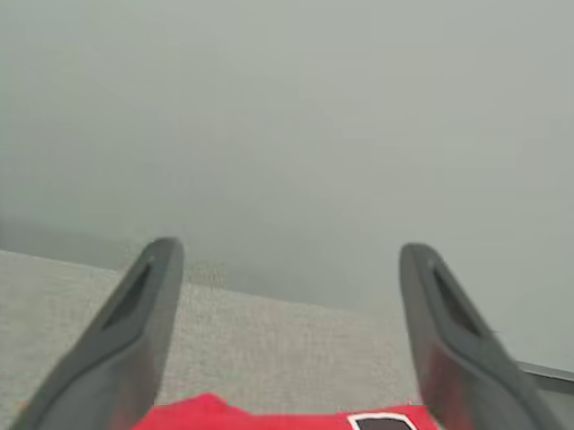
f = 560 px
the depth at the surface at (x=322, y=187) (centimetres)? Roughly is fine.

63 centimetres.

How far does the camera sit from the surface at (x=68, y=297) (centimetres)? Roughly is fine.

32 centimetres.

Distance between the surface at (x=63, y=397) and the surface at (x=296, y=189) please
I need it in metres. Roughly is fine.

0.56 metres.

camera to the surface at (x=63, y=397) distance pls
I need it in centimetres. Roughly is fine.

7 centimetres.

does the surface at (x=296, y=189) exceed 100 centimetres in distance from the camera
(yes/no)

No.

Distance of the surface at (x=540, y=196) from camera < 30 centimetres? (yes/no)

No.

